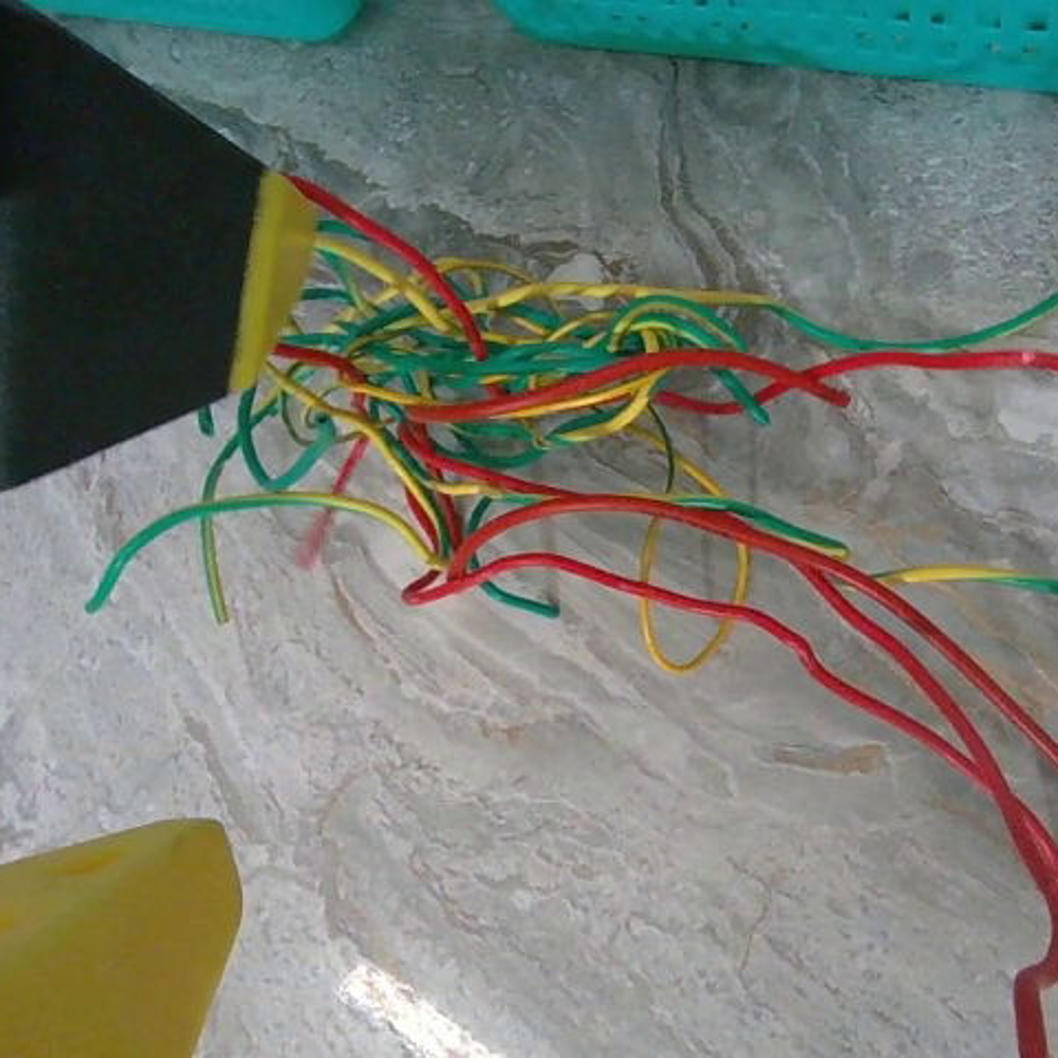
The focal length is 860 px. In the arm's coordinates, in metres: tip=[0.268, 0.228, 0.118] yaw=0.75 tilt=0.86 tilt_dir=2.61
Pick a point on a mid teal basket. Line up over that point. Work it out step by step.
Mid teal basket: at (1041, 45)
Where the gripper would land: (807, 858)
Gap right in the image: about 0.074 m
Gap up in the image: about 0.175 m
Image right, in the arm's axes = (cos(yaw), sin(yaw)) = (cos(0.75), sin(0.75)) = (0.732, 0.682)
Image up, in the arm's axes = (-sin(yaw), cos(yaw)) = (-0.682, 0.732)
Move = gap right * image right + gap up * image up = 0.074 * (0.732, 0.682) + 0.175 * (-0.682, 0.732) = (-0.065, 0.179) m
New position = tip + move = (0.268, 0.228) + (-0.065, 0.179) = (0.203, 0.407) m
Distance to move = sqrt((-0.065)^2 + 0.179^2) = 0.190 m
Lined up before moving (within 0.02 m)? 0.190 >= 0.02, so no
